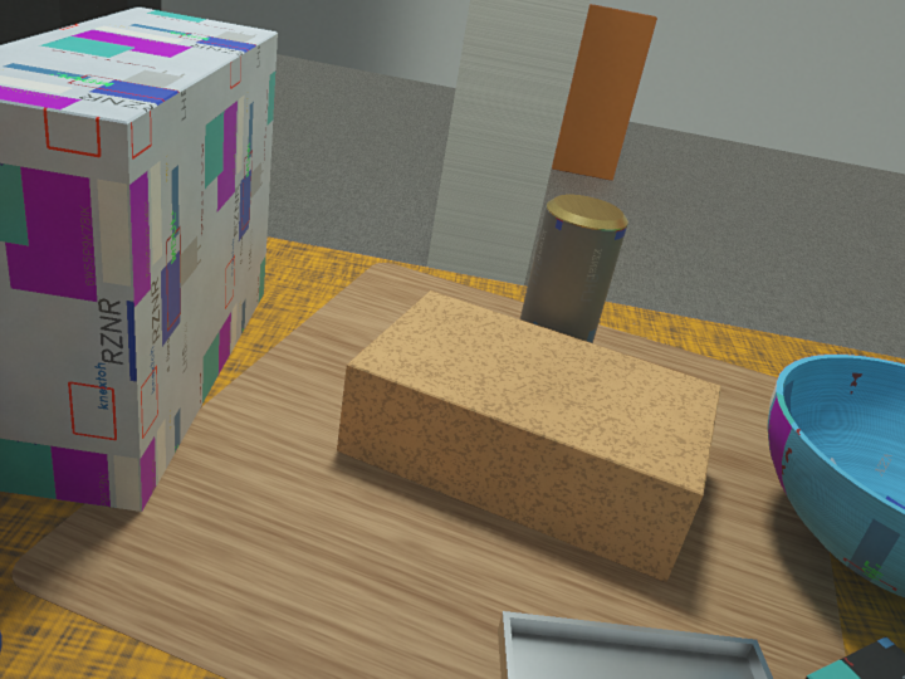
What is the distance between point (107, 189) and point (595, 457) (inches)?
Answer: 9.9 inches
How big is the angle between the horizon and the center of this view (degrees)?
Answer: 29 deg
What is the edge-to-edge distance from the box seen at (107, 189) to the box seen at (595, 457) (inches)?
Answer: 3.4 inches
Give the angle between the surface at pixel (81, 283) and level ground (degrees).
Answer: 90 deg
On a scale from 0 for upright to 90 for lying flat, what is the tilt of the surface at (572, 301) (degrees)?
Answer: 0 deg
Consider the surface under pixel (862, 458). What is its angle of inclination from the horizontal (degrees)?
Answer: 43 deg
